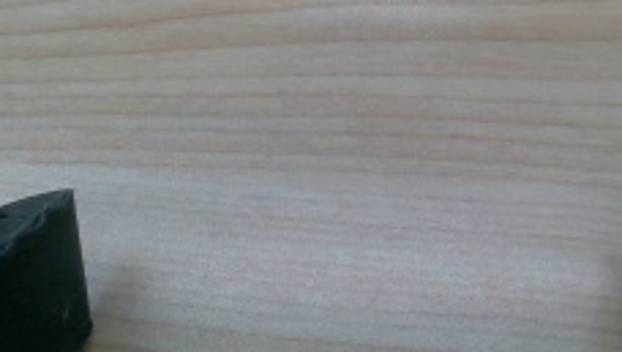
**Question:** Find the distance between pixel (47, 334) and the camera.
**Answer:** 7.6 centimeters from the camera.

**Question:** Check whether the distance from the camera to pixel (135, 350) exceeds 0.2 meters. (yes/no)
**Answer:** No

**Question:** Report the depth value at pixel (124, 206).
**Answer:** Pixel (124, 206) sits about 10.6 centimeters away.

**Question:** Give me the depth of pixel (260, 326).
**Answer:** Pixel (260, 326) sits about 9.6 centimeters away.

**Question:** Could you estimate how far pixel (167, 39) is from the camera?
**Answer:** Roughly 12.2 centimeters from the viewpoint.

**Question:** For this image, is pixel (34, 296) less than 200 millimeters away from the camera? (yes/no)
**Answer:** Yes

